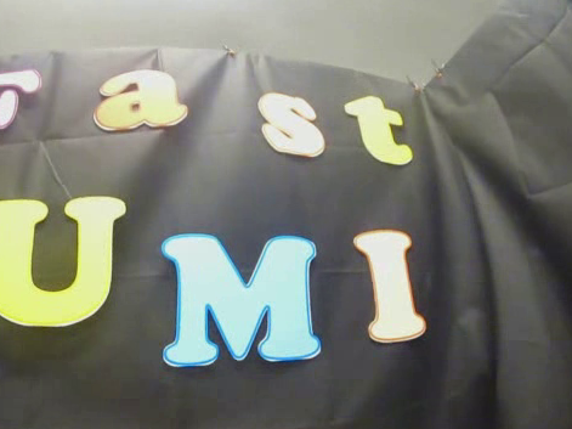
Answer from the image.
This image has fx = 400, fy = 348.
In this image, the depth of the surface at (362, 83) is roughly 120.1 centimetres.
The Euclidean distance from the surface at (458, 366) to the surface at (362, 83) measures 94.5 centimetres.
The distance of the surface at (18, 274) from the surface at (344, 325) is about 68.2 centimetres.
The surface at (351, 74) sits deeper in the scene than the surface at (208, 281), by 44.9 centimetres.
